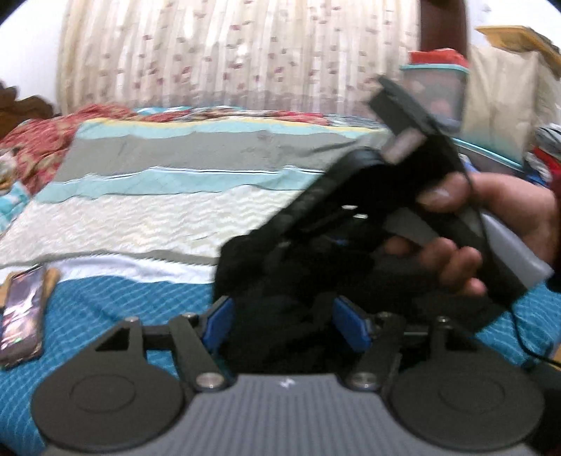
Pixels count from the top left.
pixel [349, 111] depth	1406 mm
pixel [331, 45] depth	1162 mm
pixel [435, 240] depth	142 mm
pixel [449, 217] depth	138 mm
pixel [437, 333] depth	78 mm
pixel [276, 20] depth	1038 mm
